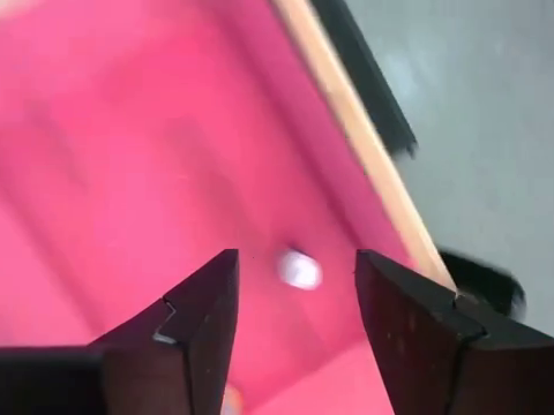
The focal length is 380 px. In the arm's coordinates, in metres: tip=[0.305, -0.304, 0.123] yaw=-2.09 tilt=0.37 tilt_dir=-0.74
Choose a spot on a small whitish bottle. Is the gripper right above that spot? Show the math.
Small whitish bottle: pixel (299, 269)
Spot straight below the gripper: (269, 234)
Offset right in the image ≈ 0.013 m
Offset up in the image ≈ -0.017 m
Image right, in the arm's axes = (cos(yaw), sin(yaw)) = (cos(-2.09), sin(-2.09)) = (-0.496, -0.868)
Image up, in the arm's axes = (-sin(yaw), cos(yaw)) = (0.868, -0.496)
Move = offset right * image right + offset up * image up = 0.013 * (-0.496, -0.868) + (-0.017) * (0.868, -0.496) = (-0.021, -0.003) m
Target = tip + move = (0.305, -0.304) + (-0.021, -0.003) = (0.284, -0.307) m
Distance to move = sqrt((-0.021)^2 + (-0.003)^2) = 0.021 m
Lined up (within 0.02 m)? 0.021 >= 0.02, so no
